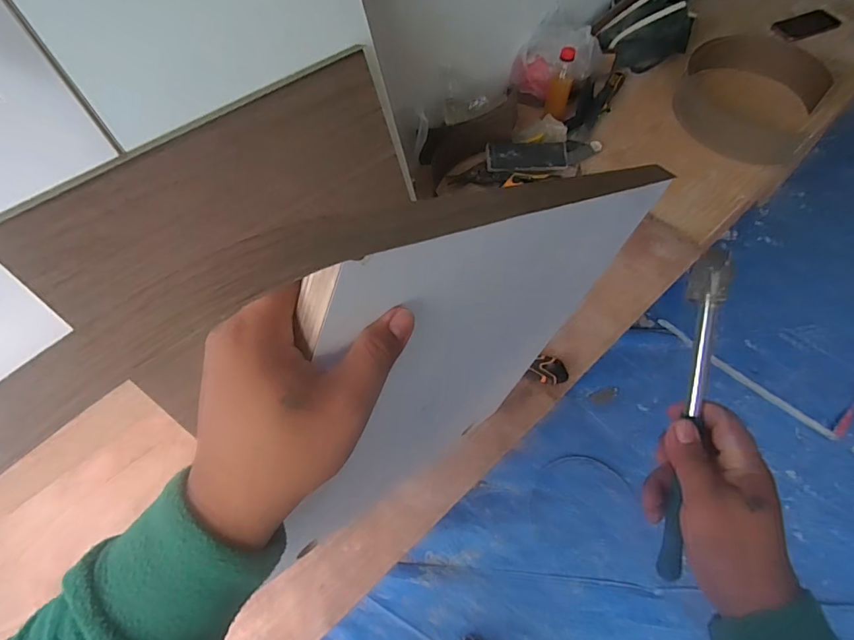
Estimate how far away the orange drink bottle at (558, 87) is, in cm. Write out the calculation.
Edge pixels: (571, 46), (552, 116)
True size ≈ 16.2 cm
Size in pixels = √((571 - 552)² + (116 - 46)²) = 73 px
Focal length ≈ 470 px
Distance = focal length × true size / size in pixels = 470 × 16.2 / 73 = 104.3 cm
